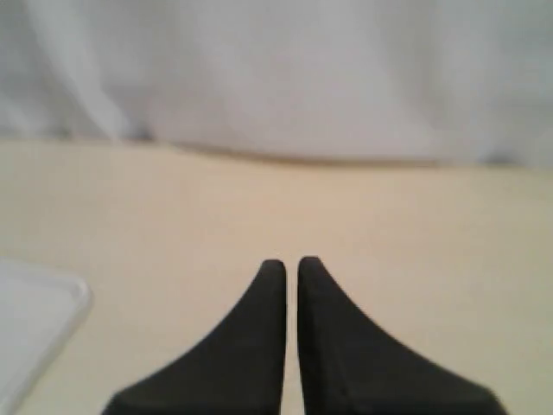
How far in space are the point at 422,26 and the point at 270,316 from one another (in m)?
0.482

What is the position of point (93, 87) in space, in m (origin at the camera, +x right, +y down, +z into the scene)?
(-0.260, -0.148, 0.615)

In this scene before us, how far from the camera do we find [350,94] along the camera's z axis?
1.811 ft

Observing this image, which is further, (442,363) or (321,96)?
(321,96)

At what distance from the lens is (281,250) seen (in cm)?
49.6

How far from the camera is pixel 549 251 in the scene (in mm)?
500

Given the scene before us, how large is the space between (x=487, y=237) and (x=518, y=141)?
16.5cm

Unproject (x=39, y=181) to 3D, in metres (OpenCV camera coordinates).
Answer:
(-0.317, -0.013, 0.578)

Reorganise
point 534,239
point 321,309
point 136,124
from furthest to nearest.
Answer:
1. point 136,124
2. point 534,239
3. point 321,309

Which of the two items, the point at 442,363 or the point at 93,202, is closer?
the point at 442,363

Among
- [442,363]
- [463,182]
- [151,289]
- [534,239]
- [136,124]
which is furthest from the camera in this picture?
[136,124]

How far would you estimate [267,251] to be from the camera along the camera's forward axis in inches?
19.46

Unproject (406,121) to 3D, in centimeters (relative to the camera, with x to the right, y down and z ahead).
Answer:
(17.6, -9.4, 57.6)

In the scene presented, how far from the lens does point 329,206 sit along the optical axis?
550 millimetres

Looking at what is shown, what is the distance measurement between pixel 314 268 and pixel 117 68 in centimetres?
56.0

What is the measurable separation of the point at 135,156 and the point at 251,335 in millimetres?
583

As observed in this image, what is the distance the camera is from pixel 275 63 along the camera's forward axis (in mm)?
532

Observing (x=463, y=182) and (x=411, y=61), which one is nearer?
(x=411, y=61)

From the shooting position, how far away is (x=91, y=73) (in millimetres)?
600

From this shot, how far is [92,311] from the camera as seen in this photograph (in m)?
0.433

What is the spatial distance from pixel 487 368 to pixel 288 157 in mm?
359

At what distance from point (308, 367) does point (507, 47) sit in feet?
1.707

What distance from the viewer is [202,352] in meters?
0.071
